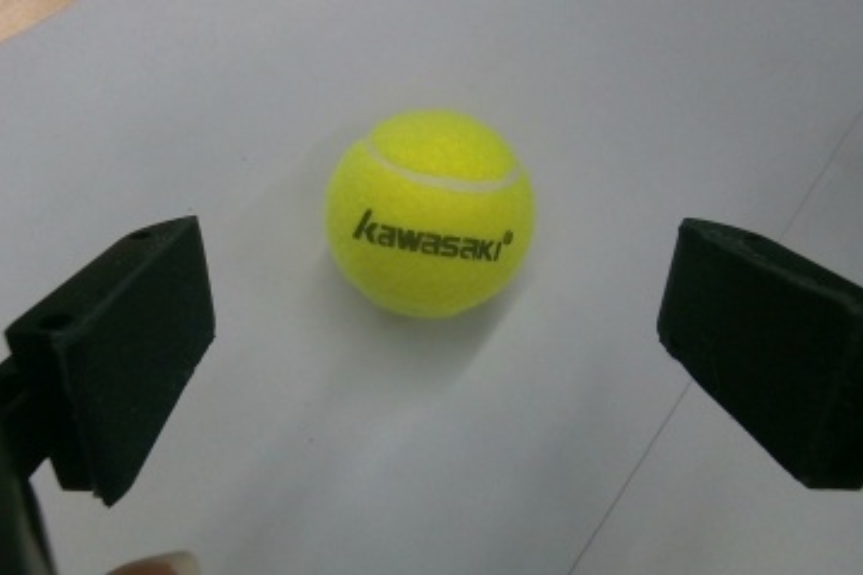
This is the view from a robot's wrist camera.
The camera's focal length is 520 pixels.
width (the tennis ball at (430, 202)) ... 2.4 inches
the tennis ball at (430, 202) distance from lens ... 5.5 inches
